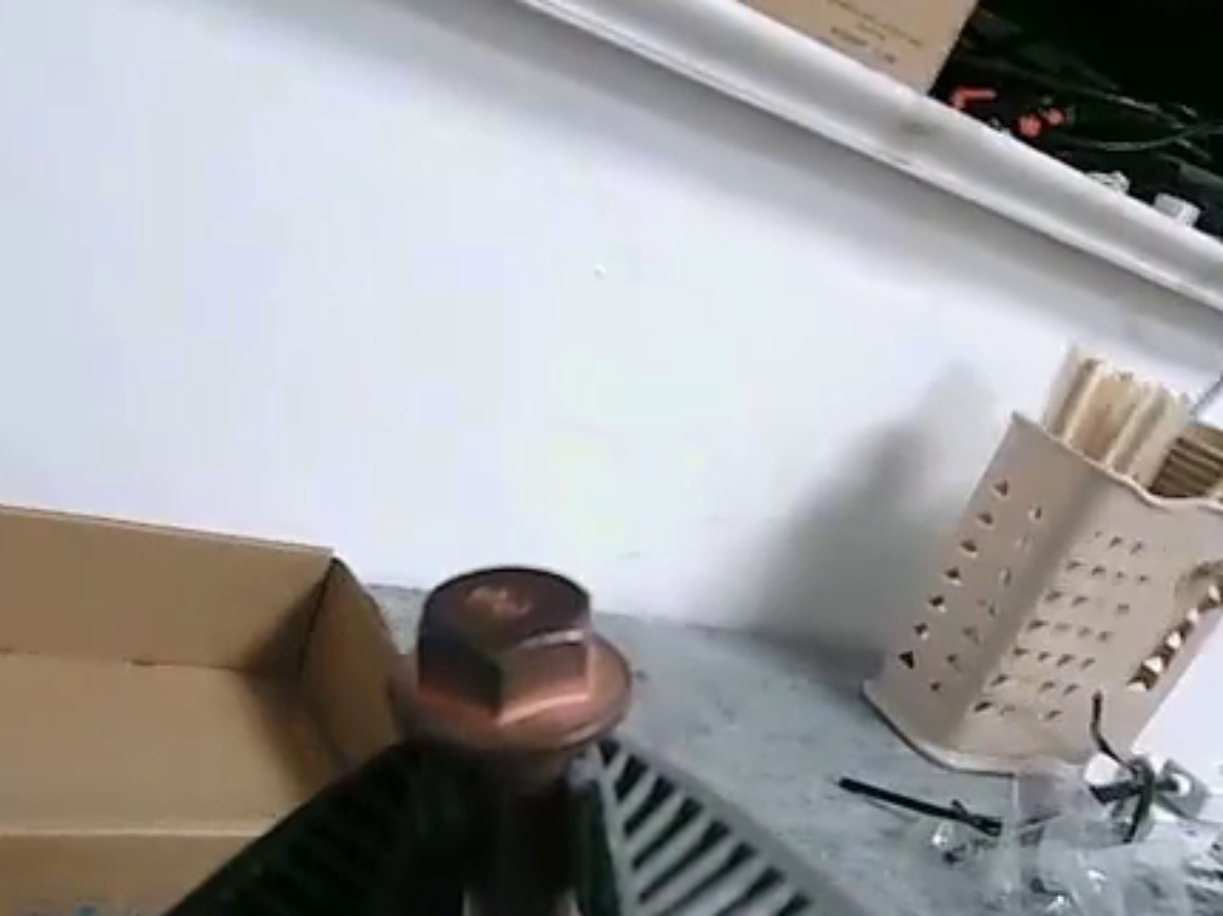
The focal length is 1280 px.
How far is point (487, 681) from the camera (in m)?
0.113
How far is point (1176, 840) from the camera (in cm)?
57.3
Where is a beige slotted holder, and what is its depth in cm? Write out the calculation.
Pixel: (1076, 584)
Opposite edges: (985, 768), (1141, 487)
Size in the image = √((1141 - 985)² + (768 - 487)²) = 321 px
Physical size ≈ 15.3 cm
Depth = focal length × physical size / size in the image = 1280 × 15.3 / 321 = 61.0 cm
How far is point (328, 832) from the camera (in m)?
0.111
